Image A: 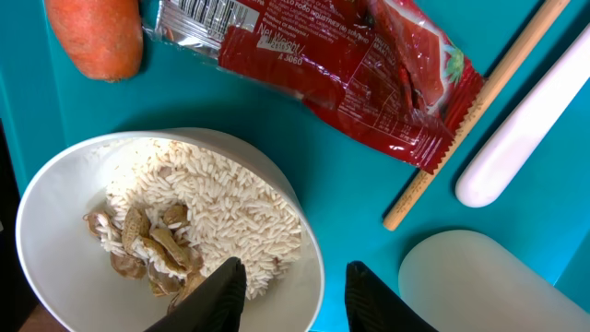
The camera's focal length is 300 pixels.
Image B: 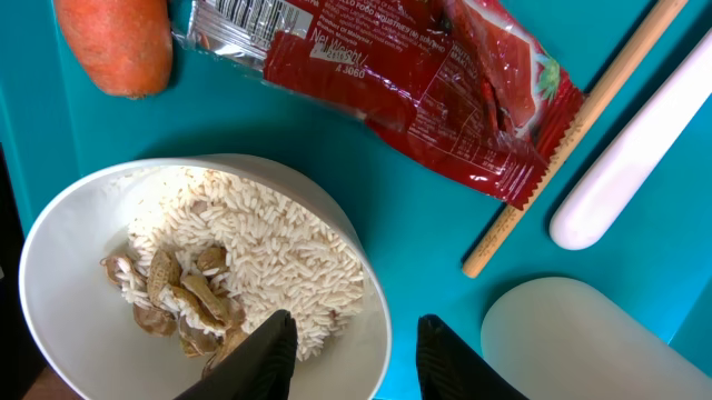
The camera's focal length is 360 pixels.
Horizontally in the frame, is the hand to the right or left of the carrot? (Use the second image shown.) right
